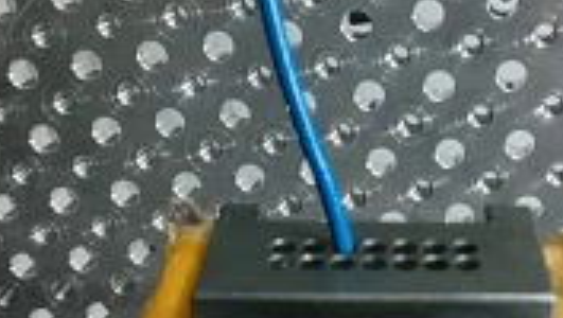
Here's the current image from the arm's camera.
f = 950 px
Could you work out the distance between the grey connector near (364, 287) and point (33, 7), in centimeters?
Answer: It comes to 19.7 centimeters.
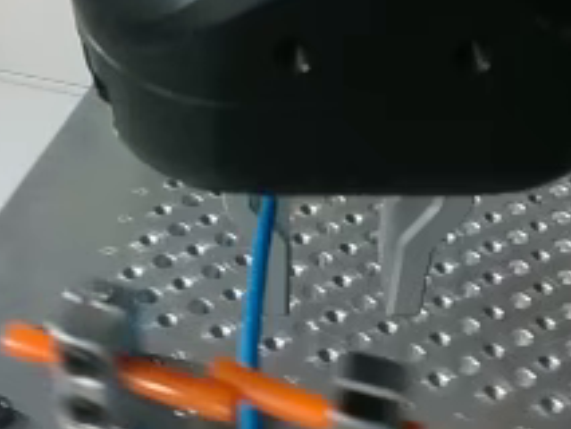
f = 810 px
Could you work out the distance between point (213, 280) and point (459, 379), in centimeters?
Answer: It comes to 10.0 centimeters.
